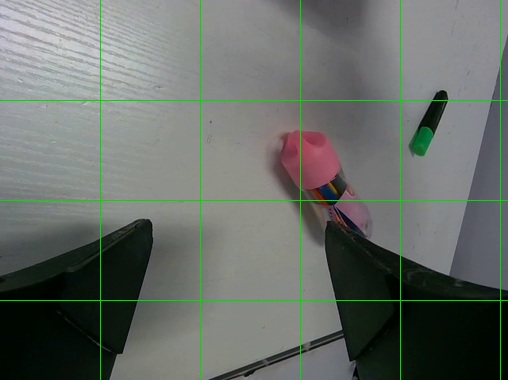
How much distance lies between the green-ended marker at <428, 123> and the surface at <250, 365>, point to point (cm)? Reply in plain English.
~38.5 cm
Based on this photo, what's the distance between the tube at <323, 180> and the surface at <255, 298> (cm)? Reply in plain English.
About 12.4 cm apart.
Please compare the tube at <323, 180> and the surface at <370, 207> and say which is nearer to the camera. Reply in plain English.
Closer: the tube at <323, 180>
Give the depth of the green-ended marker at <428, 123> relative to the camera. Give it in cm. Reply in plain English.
That's 42.8 cm.
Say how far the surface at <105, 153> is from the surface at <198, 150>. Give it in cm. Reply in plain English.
~6.2 cm
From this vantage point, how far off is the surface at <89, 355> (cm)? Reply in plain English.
That's 9.2 cm.
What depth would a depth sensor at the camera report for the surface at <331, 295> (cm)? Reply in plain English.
The depth is 37.0 cm.
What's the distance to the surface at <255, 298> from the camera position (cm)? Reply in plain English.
I'd say 28.5 cm.
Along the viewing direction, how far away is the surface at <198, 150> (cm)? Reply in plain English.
It's about 21.8 cm away.
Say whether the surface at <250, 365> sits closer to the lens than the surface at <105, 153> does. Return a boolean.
false
